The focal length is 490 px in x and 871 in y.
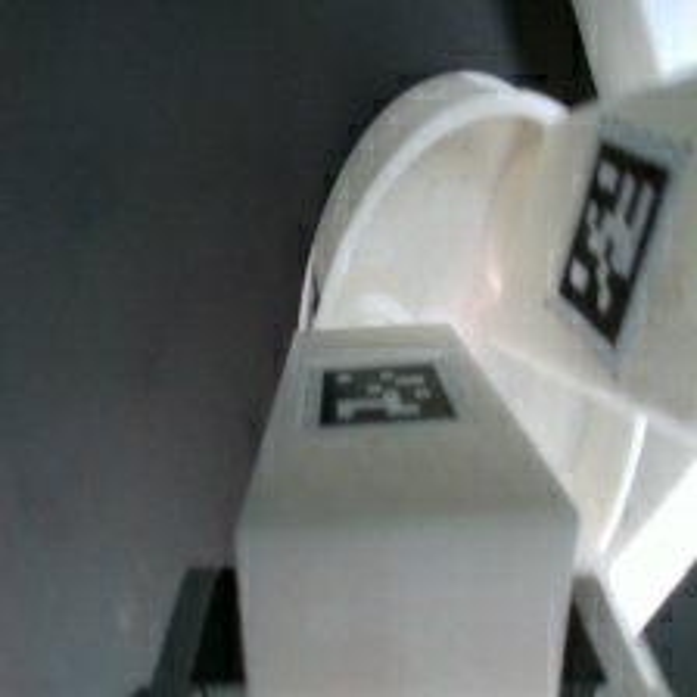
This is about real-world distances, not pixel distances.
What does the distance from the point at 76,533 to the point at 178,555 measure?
0.03m

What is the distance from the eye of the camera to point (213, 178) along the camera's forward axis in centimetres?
14.2

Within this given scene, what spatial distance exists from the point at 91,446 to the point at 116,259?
35 mm

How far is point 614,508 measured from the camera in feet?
0.55

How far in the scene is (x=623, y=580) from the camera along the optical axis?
164 mm

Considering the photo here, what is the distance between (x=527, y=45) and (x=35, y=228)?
14.6 centimetres

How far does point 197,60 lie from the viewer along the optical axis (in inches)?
5.35

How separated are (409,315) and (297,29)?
56 mm

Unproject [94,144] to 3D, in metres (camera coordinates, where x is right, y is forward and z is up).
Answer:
(-0.071, 0.136, 0.031)

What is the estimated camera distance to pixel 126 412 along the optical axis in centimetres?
15.1

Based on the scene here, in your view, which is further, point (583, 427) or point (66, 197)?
point (583, 427)

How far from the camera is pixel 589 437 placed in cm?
16.0

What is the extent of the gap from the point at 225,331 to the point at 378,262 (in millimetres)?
49

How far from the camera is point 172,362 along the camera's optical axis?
0.15m

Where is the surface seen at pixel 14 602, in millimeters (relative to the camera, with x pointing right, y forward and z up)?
(-108, 156, -46)

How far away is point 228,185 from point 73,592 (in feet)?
0.30

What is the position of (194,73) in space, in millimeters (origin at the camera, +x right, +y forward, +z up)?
(-44, 136, 42)

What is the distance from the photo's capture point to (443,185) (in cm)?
14.2

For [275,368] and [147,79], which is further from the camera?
[275,368]

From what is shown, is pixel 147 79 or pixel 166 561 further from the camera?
pixel 166 561

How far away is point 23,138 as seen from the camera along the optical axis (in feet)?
0.43
